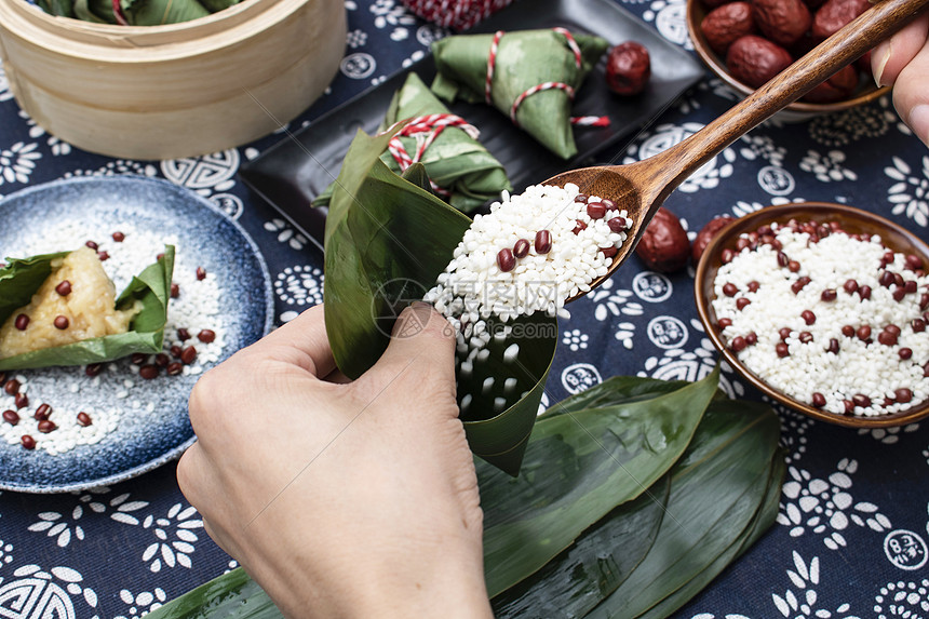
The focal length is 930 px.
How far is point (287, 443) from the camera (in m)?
0.269
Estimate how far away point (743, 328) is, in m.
0.392
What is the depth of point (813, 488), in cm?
39.8
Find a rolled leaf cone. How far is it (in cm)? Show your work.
Pixel: (398, 274)
Endpoints: (339, 174), (524, 449)
Span in the image = √((524 − 339)² + (449 − 174)²) = 331 px
True span ≈ 11.0 cm
Distance = focal length × true span / span in the image = 930 × 11.0 / 331 = 30.9 cm
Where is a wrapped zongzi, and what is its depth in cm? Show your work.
Pixel: (439, 150)
Endpoints: (387, 111), (497, 196)
Span in the image = √((497 − 387)² + (196 − 111)²) = 139 px
True span ≈ 6.6 cm
Distance = focal length × true span / span in the image = 930 × 6.6 / 139 = 44.2 cm
